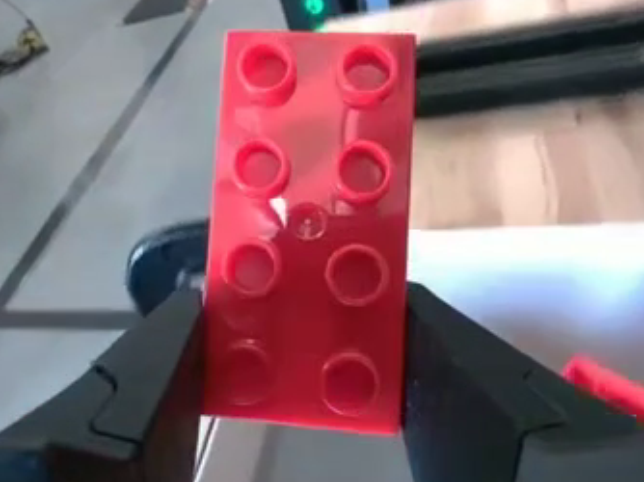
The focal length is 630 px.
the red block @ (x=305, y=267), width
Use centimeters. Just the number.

3.0

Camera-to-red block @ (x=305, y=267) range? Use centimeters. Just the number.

9.4

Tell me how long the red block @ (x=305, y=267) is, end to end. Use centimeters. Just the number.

6.0

